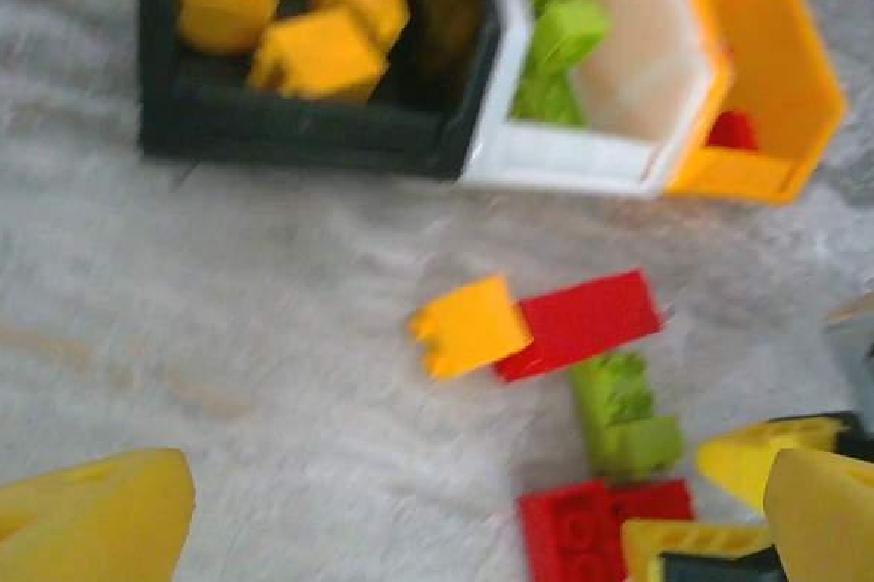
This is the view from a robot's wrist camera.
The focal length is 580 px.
Query: If this image were rotated 180 degrees, on which side of the orange-yellow brick near (313, 56) would the yellow lego near (470, 329) be, right or left?
Result: left
Query: To line the yellow lego near (470, 329) up horizontally with the orange-yellow brick near (313, 56) in the image, which way should it slide, right or left?
Result: left
